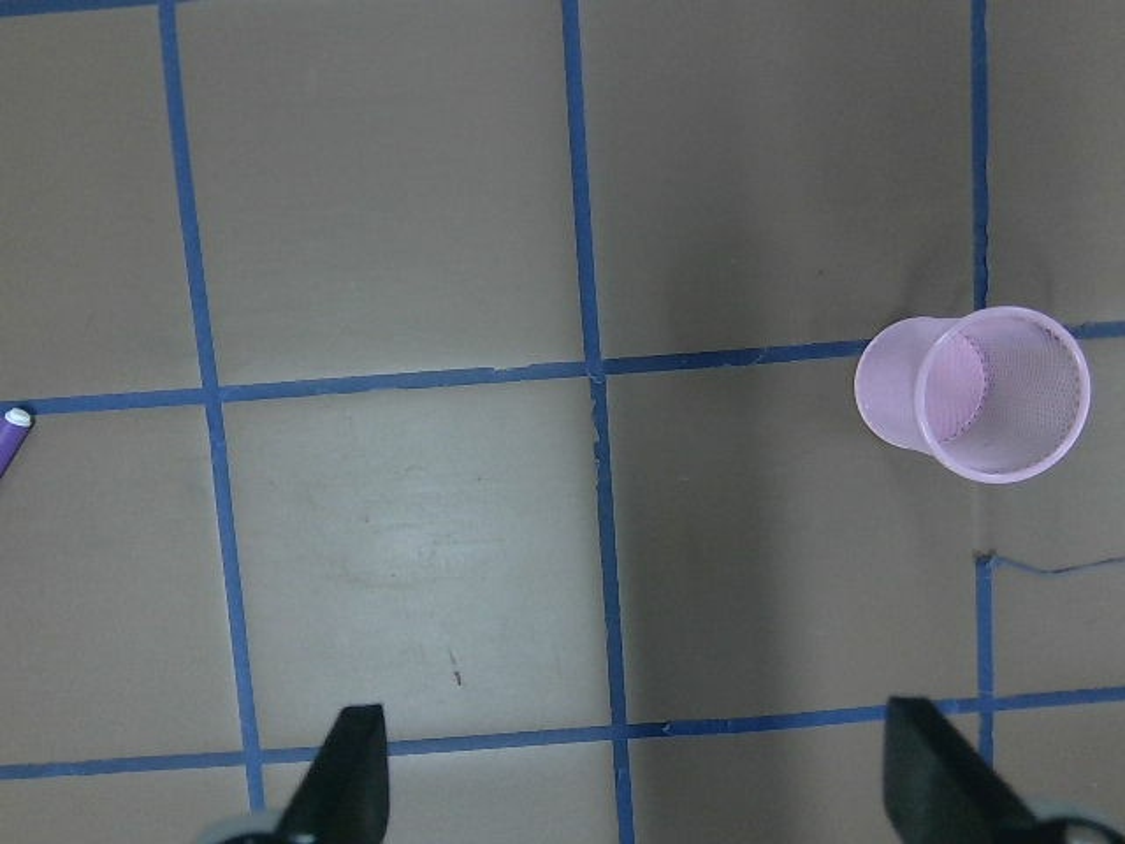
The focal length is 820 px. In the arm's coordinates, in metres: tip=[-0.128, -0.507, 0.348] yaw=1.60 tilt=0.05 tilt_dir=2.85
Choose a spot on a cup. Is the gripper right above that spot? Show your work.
Cup: at (981, 391)
Going straight down, the gripper lands at: (583, 479)
Offset right in the image: about 0.250 m
Offset up in the image: about 0.051 m
Image right, in the arm's axes = (cos(yaw), sin(yaw)) = (cos(1.60), sin(1.60)) = (-0.029, 1.000)
Image up, in the arm's axes = (-sin(yaw), cos(yaw)) = (-1.000, -0.029)
Move = offset right * image right + offset up * image up = 0.250 * (-0.029, 1.000) + 0.051 * (-1.000, -0.029) = (-0.058, 0.249) m
Goal = tip + move = (-0.128, -0.507) + (-0.058, 0.249) = (-0.186, -0.258) m
Distance to move = sqrt((-0.058)^2 + 0.249^2) = 0.256 m
Lined up (within 0.02 m)? 0.256 >= 0.02, so no
